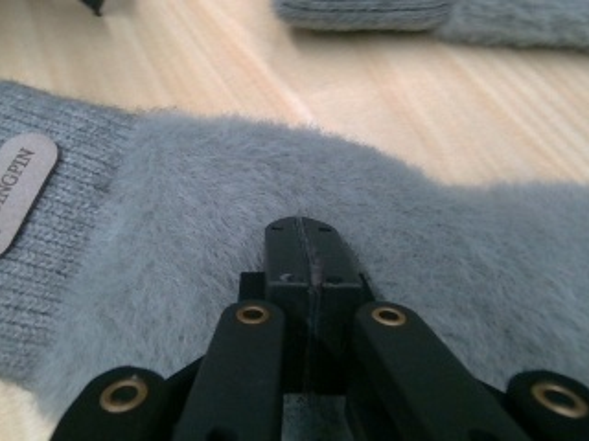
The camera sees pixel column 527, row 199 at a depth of 5 inches.
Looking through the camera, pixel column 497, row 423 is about 2 inches away.
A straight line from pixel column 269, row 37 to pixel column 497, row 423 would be 6 inches long.
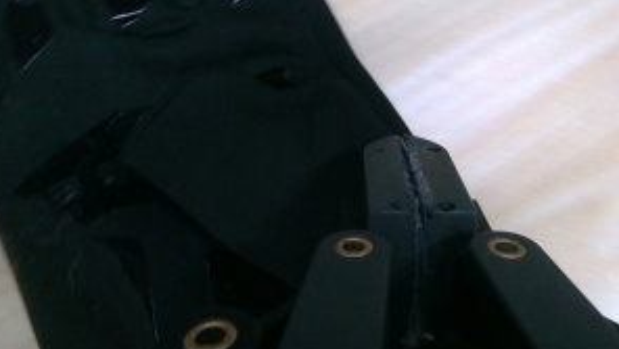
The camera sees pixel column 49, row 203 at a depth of 4 inches.
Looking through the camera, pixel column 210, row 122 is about 5 inches away.
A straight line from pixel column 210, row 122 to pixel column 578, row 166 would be 4 inches long.
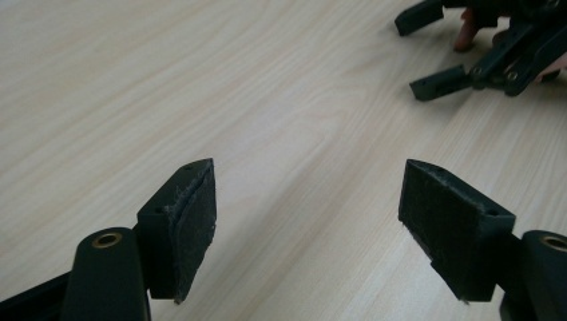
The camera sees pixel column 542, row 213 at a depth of 9 inches.
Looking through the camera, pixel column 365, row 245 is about 8 inches away.
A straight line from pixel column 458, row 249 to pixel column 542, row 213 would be 8 inches long.
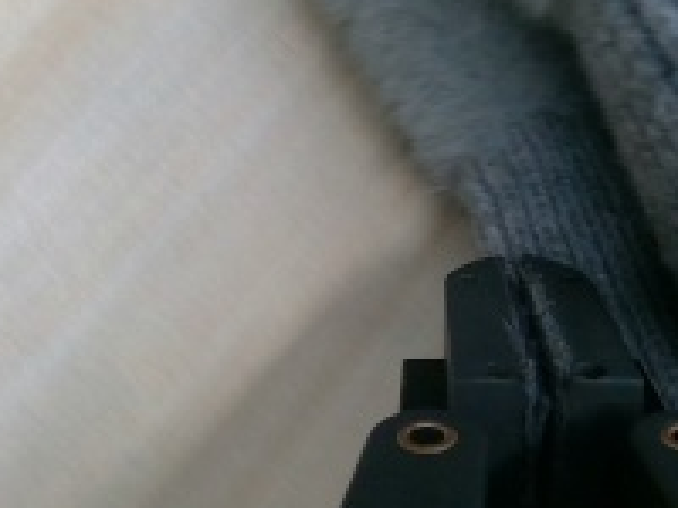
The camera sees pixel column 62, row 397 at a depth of 5 inches.
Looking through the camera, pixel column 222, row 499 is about 5 inches away.
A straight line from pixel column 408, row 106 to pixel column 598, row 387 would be 2 inches long.
